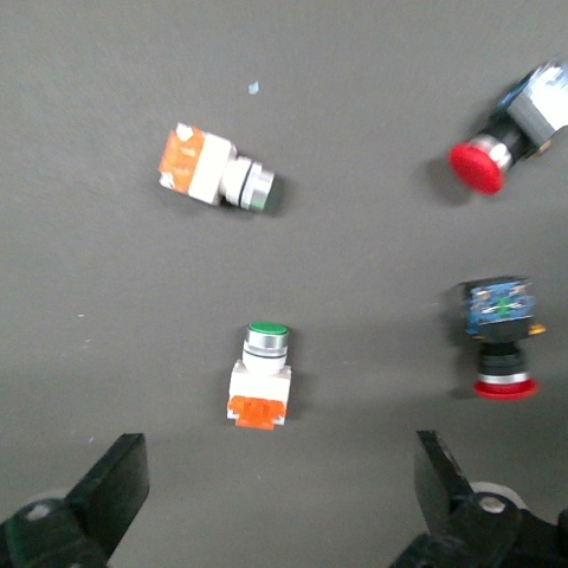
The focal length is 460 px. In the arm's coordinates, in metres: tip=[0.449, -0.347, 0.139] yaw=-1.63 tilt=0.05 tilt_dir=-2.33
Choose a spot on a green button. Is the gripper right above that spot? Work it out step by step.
Green button: pixel (266, 328)
Where the gripper would land: (287, 362)
Offset right in the image ≈ -0.012 m
Offset up in the image ≈ 0.022 m
Image right, in the arm's axes = (cos(yaw), sin(yaw)) = (cos(-1.63), sin(-1.63)) = (-0.059, -0.998)
Image up, in the arm's axes = (-sin(yaw), cos(yaw)) = (0.998, -0.059)
Move = offset right · image right + offset up · image up = -0.012 · (-0.059, -0.998) + 0.022 · (0.998, -0.059) = (0.023, 0.011) m
Goal = tip + move = (0.449, -0.347) + (0.023, 0.011) = (0.472, -0.336) m
Distance to move = √(0.023² + 0.011²) = 0.025 m
Lined up (within 0.02 m)? 0.025 ≥ 0.02, so no
